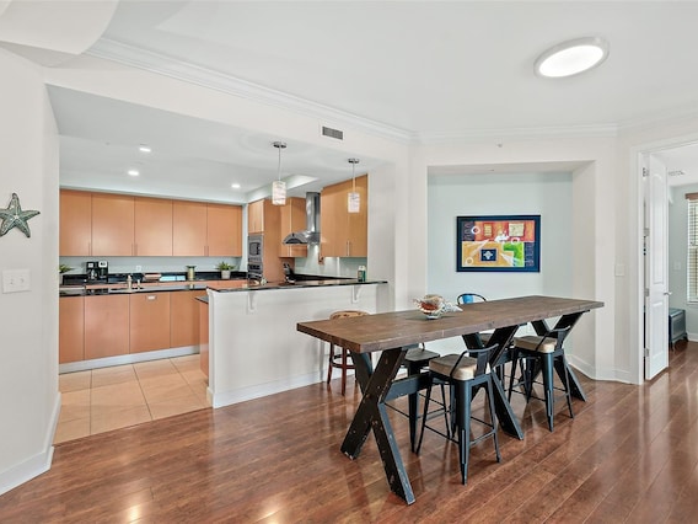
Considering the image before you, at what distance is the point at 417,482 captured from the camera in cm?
213

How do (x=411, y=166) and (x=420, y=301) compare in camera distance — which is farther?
(x=411, y=166)

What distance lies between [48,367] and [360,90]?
310 cm

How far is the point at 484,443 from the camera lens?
256cm

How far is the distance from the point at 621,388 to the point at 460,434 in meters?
2.45

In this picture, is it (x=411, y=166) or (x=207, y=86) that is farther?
(x=411, y=166)

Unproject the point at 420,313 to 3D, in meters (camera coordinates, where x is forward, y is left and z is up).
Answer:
(2.77, -0.54, -0.38)

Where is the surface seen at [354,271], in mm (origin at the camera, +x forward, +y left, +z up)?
(5408, -88, -132)

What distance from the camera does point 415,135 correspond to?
408 centimetres

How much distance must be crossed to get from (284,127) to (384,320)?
1884 millimetres

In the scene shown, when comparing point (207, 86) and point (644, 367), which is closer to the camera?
point (207, 86)

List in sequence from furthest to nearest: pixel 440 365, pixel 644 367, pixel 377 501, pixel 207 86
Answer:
1. pixel 644 367
2. pixel 207 86
3. pixel 440 365
4. pixel 377 501

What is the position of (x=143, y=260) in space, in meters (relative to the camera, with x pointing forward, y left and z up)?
(6.83, 3.64, 0.03)

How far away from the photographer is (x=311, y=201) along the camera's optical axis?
5.89 m

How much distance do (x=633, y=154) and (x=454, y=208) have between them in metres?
1.90

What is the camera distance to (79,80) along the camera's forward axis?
94.8 inches

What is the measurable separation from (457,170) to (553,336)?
2.18 meters

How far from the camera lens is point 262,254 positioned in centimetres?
646

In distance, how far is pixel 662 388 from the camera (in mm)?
3543

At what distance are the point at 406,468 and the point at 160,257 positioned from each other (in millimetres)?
6141

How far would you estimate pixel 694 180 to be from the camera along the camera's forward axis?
525 centimetres

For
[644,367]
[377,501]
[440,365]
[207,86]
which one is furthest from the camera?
[644,367]

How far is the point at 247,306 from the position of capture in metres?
3.48
